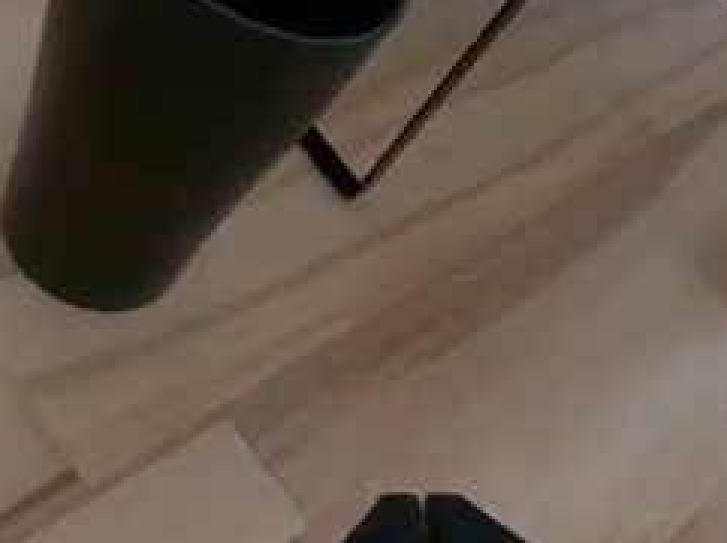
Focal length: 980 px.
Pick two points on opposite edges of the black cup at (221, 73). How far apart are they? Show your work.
Physical size ≈ 6.8 cm
Opposite edges: (44, 33), (329, 98)
Apparent size = √((329 - 44)² + (98 - 33)²) = 292 px
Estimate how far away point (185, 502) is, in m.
0.280
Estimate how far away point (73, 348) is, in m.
0.285
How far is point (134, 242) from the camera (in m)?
0.267
